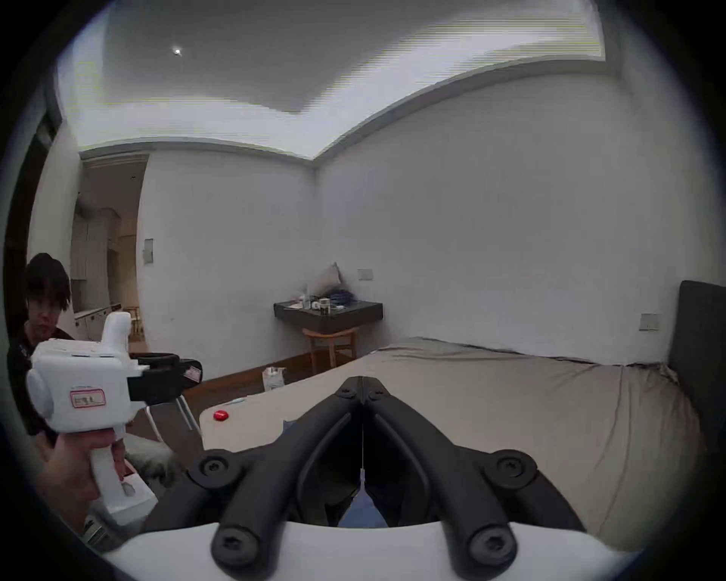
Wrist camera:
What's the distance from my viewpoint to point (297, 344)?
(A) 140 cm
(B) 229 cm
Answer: (B) 229 cm
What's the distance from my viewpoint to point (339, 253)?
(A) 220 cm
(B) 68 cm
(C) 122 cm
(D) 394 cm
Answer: (A) 220 cm
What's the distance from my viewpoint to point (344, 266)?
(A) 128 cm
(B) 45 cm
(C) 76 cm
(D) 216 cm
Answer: (D) 216 cm
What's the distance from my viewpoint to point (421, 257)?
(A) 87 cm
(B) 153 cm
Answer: (B) 153 cm
